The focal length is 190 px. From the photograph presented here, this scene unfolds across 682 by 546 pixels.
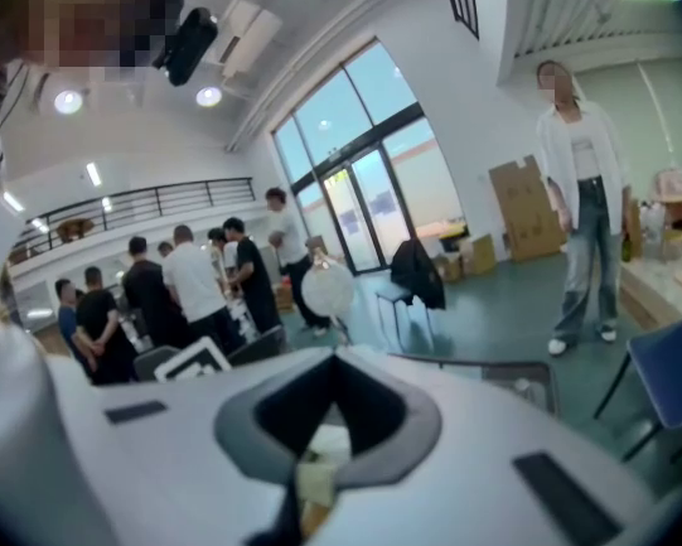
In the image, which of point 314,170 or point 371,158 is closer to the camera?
point 371,158

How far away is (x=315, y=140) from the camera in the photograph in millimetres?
3558

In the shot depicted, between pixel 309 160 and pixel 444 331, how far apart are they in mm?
4134

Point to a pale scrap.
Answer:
(317,469)

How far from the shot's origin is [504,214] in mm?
1895

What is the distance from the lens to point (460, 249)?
2.28 m

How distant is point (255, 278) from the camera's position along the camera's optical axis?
1.74 meters

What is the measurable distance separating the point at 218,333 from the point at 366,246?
120.97 inches

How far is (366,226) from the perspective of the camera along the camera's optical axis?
12.052 ft

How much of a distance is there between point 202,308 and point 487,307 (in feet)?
8.08

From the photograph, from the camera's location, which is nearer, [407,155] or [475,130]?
[475,130]

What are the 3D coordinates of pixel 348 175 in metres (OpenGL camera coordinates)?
(0.162, 1.921, -3.465)

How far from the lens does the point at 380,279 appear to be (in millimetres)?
3465

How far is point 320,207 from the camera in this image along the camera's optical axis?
413.2cm

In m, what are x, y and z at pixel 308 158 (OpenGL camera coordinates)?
(-0.737, 2.607, -3.816)

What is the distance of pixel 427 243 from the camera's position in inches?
120.42

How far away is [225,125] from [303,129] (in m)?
2.63

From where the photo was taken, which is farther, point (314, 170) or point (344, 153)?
point (314, 170)
